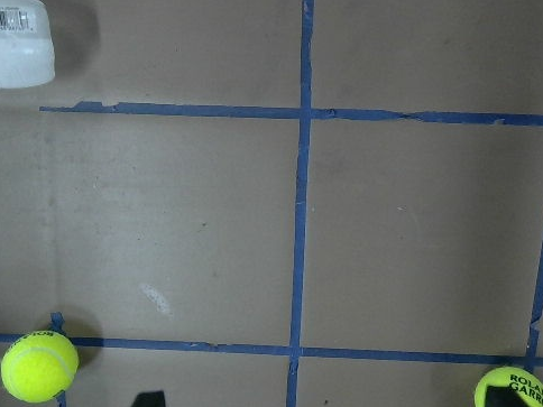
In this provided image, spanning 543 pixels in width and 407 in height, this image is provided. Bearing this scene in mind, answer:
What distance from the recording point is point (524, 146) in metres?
0.473

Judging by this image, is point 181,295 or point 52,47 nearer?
point 52,47

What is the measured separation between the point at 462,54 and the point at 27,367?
19.19 inches

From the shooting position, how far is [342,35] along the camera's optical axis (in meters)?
0.465

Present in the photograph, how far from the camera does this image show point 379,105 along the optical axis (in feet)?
1.559

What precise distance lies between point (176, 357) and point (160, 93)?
26.6cm

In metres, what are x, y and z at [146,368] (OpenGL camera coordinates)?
(-0.130, -0.172, -0.542)

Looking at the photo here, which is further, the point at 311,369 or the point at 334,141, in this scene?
the point at 311,369

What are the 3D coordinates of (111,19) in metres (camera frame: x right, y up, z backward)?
(-0.145, 0.167, -0.476)

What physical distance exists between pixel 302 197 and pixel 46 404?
0.354m

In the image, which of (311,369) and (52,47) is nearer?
(52,47)

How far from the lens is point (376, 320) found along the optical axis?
516 mm

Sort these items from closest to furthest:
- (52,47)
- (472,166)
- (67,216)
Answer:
(52,47)
(472,166)
(67,216)

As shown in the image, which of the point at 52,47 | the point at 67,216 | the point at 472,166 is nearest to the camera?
the point at 52,47

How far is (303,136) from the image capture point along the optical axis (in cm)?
48.5

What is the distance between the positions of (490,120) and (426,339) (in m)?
0.222

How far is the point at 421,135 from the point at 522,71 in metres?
0.105

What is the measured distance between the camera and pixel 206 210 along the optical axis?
505mm

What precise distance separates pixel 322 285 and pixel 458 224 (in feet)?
0.471

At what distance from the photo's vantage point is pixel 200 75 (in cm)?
48.0

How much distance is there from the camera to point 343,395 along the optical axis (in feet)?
1.752

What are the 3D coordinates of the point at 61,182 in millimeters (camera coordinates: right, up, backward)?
(-203, 21, -509)

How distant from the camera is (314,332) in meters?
0.522
